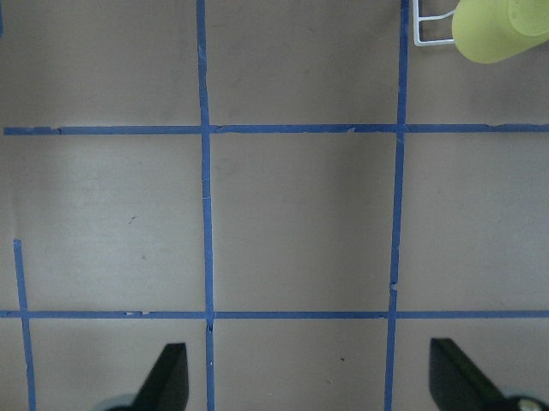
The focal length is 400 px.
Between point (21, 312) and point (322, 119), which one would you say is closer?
point (322, 119)

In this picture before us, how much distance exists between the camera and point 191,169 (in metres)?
0.495

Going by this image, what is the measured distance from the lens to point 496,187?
0.494m

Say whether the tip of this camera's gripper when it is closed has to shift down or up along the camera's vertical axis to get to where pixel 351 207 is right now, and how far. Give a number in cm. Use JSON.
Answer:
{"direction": "up", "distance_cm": 5.5}

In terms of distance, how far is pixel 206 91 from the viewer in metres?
0.480

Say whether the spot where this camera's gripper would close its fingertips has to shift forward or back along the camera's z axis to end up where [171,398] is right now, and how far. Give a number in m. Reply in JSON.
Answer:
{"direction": "back", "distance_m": 0.037}

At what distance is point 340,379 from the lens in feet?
1.759

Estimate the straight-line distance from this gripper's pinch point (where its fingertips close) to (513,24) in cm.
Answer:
31.0

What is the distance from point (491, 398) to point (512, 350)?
509 millimetres

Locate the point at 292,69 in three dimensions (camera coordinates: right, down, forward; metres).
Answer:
(0.020, -0.162, 0.475)

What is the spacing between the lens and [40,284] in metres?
0.520

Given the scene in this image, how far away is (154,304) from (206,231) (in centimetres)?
12.0

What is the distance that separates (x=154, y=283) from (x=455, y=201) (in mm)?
397

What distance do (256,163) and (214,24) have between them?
0.559 ft

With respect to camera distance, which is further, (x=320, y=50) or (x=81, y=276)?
(x=81, y=276)

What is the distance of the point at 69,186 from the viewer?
49.9 centimetres

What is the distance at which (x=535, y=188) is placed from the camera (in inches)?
19.41

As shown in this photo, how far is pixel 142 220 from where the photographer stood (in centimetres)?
50.5

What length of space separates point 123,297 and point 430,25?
1.660 ft

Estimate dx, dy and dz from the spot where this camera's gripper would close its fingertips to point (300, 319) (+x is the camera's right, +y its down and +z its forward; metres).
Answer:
(0.020, 0.092, 0.363)

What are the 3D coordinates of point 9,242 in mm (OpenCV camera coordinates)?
(-343, 48, 511)

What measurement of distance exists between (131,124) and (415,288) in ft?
1.355

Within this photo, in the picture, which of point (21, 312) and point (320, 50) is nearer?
point (320, 50)

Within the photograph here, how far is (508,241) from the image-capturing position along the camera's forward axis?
0.504 meters

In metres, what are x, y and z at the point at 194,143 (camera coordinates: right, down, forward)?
(-0.101, -0.076, 0.490)
